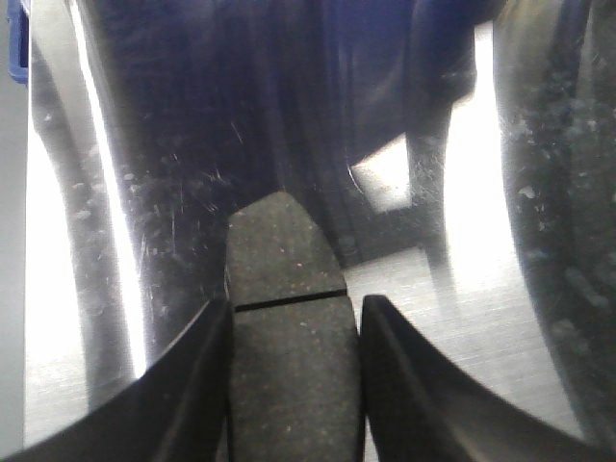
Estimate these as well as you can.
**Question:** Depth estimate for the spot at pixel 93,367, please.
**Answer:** 0.278m

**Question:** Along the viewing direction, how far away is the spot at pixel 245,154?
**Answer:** 0.343m

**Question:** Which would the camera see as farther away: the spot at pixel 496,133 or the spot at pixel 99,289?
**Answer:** the spot at pixel 496,133

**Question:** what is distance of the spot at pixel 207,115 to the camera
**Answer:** 0.356m

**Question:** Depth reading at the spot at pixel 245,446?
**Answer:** 0.099m

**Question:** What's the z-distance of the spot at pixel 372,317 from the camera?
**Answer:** 0.105m

